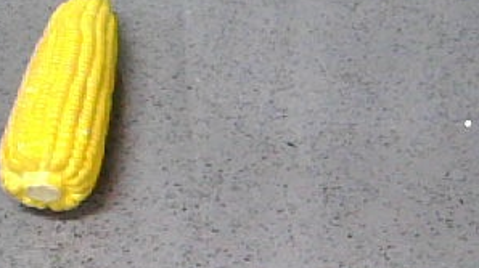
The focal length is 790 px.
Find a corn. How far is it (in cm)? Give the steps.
Pixel: (53, 138)
Edges: (21, 86), (109, 106)
Apparent span = sqrt((109 - 21)^2 + (106 - 86)^2) = 90 px
Real span: about 4.6 cm
Depth = focal length * real span / apparent span = 790 * 4.6 / 90 = 40.4 cm
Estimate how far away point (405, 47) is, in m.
0.521
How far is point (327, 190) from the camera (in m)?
0.433
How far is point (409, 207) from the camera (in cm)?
42.5
